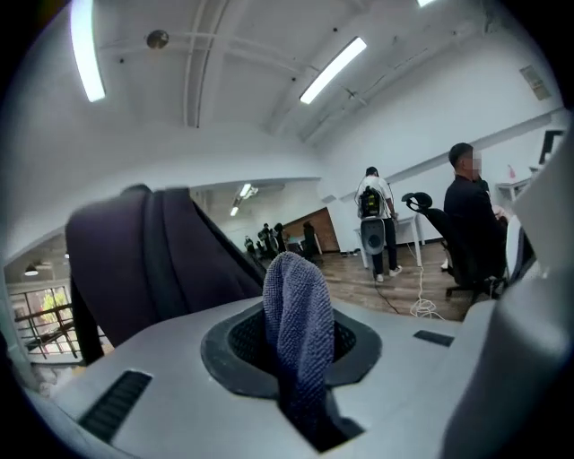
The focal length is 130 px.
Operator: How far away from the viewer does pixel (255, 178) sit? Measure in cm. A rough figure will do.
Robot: The estimated depth of pixel (255, 178) from the camera is 237 cm.
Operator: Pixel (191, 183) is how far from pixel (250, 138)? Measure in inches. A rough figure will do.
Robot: In the real scene, pixel (250, 138) and pixel (191, 183) are separated by 59 in, point to point.
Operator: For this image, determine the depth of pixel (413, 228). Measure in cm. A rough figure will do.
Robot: The camera is separated from pixel (413, 228) by 153 cm.
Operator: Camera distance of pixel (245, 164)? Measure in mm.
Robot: The distance from the camera to pixel (245, 164) is 2303 mm.
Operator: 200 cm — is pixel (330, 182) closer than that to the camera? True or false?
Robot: false
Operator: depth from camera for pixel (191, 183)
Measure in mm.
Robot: From the viewpoint of this photo, pixel (191, 183) is 1799 mm away.
